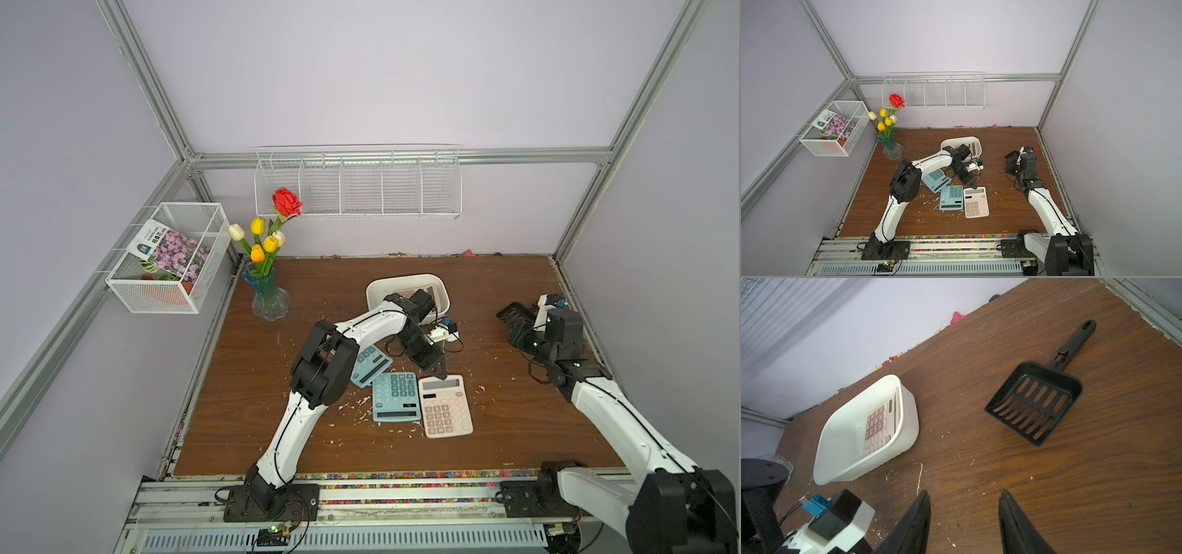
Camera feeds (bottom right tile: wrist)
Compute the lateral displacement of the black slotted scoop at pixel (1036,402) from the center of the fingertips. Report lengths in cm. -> Best guess: 11.7 cm right.
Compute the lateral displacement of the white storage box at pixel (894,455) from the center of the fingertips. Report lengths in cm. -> Best guess: 14.1 cm left.
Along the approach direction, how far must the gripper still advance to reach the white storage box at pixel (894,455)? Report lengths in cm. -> 18.0 cm along the approach axis.
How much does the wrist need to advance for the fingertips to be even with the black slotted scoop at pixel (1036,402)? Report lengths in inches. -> 6.6 in.
